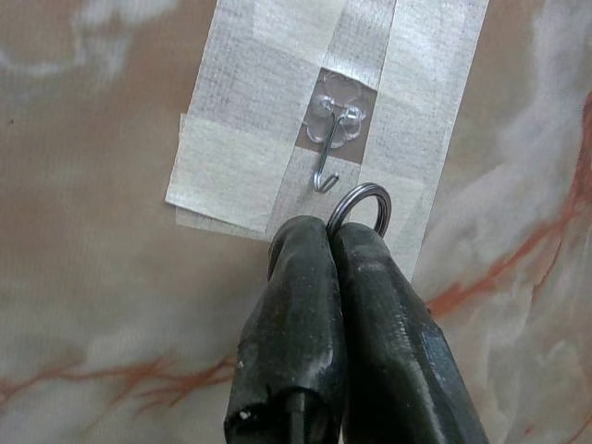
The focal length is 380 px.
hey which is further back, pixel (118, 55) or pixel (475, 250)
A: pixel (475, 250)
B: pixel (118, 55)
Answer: A
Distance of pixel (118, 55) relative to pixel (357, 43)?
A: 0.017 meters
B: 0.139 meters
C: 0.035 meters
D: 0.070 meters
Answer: D
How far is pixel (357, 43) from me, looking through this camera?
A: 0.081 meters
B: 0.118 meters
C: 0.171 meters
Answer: B
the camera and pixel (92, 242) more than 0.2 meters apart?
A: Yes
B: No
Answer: B
